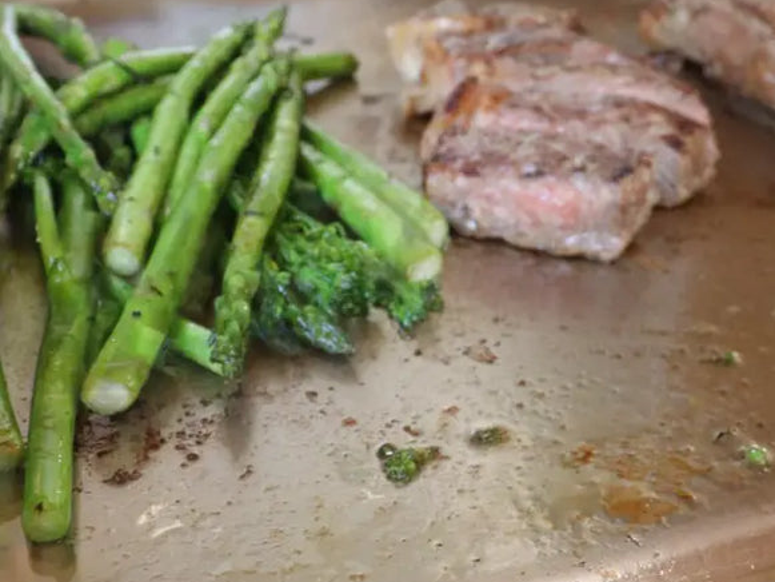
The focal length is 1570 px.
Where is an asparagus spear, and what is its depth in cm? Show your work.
Position in the image: (58, 355)
Edge pixels: (44, 539), (71, 176)
Size in the image = sqrt((71 - 44)^2 + (539 - 176)^2) = 364 px
True size: about 11.2 cm
Depth = focal length * true size / size in the image = 1570 * 11.2 / 364 = 48.3 cm
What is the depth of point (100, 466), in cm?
46.7
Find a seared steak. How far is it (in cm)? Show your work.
Position in the image: (547, 128)
Edge pixels: (392, 51), (694, 192)
Size in the image = sqrt((694 - 392)^2 + (192 - 51)^2) = 333 px
True size: about 12.5 cm
Depth = focal length * true size / size in the image = 1570 * 12.5 / 333 = 58.9 cm
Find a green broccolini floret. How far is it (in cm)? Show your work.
Position in the image: (328, 287)
Edge pixels: (262, 278), (440, 302)
Size in the image = sqrt((440 - 262)^2 + (302 - 278)^2) = 180 px
True size: about 6.0 cm
Depth = focal length * true size / size in the image = 1570 * 6.0 / 180 = 52.3 cm
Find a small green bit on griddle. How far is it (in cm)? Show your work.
Position in the image: (406, 461)
Edge pixels: (380, 466), (440, 454)
Size in the image = sqrt((440 - 380)^2 + (466 - 454)^2) = 61 px
True size: about 1.8 cm
Depth = focal length * true size / size in the image = 1570 * 1.8 / 61 = 46.3 cm
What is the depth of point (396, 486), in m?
0.465
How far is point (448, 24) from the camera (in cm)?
67.5
